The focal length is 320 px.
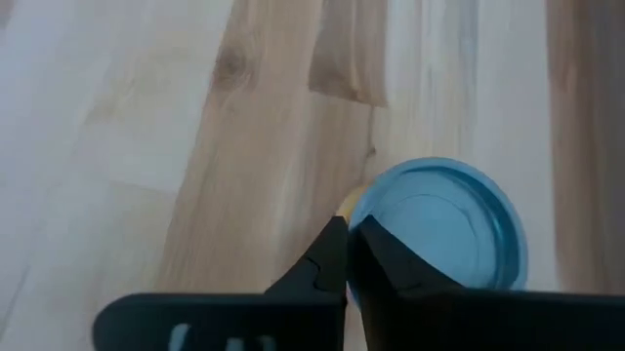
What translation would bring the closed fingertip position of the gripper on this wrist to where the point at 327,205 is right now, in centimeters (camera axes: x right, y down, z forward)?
(-0.6, -0.7, 1.6)

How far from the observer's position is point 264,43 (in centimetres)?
13.6

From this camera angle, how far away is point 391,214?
0.367ft

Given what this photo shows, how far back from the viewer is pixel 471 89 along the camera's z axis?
0.15 m

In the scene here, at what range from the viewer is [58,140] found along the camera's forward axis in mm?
113

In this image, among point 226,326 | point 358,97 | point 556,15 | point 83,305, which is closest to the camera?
point 226,326

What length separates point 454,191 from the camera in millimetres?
117

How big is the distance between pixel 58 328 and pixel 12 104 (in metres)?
0.08

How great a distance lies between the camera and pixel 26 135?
0.11 meters

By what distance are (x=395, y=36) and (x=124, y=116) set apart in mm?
122

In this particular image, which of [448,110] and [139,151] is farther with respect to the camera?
[448,110]

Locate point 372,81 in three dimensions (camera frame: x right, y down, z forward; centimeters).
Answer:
(2.6, -4.3, 14.1)

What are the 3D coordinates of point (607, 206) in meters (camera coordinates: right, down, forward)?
(0.138, 0.014, 0.147)

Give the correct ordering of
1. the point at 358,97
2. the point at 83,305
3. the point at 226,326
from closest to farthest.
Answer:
1. the point at 226,326
2. the point at 83,305
3. the point at 358,97

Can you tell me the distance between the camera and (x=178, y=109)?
123 mm

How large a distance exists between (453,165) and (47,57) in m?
0.16

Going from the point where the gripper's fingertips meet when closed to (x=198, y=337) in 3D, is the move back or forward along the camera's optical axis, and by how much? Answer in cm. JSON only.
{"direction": "back", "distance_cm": 7.5}

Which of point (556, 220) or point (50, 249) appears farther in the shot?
point (556, 220)

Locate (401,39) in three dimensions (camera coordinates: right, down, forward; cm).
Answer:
(4.1, -6.5, 14.9)

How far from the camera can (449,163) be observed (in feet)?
0.37

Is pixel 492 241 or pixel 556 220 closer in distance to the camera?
pixel 492 241

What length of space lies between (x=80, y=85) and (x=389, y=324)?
0.441 feet

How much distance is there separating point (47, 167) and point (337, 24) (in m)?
0.13

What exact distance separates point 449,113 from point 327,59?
61 millimetres

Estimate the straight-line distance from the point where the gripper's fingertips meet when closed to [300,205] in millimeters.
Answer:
23

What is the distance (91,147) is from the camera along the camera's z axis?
0.375 ft

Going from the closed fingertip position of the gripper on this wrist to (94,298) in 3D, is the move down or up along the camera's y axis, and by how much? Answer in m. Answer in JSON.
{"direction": "down", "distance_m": 0.022}
